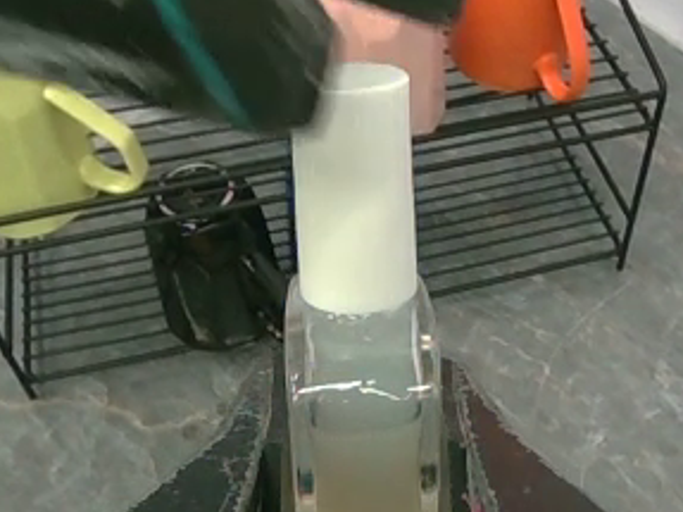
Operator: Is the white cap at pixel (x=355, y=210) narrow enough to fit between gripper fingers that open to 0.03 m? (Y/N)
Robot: Y
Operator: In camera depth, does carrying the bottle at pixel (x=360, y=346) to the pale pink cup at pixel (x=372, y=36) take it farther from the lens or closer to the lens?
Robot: farther
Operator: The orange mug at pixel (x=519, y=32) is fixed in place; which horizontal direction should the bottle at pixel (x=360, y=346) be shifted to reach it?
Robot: right
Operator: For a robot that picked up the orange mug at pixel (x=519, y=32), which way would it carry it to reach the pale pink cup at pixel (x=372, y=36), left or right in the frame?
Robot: left
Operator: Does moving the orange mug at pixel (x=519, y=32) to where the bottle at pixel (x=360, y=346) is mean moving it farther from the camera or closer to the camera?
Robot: closer
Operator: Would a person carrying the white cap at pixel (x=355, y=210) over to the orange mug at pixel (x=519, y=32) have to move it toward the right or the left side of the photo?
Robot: right
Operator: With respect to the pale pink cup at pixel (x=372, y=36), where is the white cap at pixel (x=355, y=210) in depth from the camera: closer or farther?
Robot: closer
